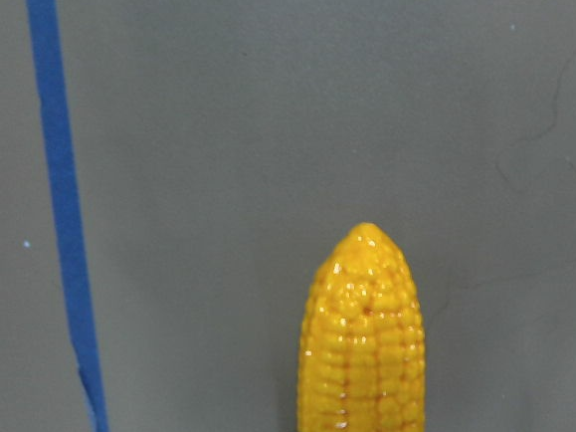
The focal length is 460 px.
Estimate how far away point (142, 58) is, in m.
0.16
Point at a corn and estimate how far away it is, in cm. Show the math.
Position in the image: (361, 353)
Edges: (301, 336), (424, 336)
Apparent size = 424 - 301 = 123 px
Actual size ≈ 3.7 cm
Depth = focal length * actual size / apparent size = 460 * 3.7 / 123 = 13.8 cm
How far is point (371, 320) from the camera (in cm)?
13.1
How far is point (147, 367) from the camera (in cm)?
17.7
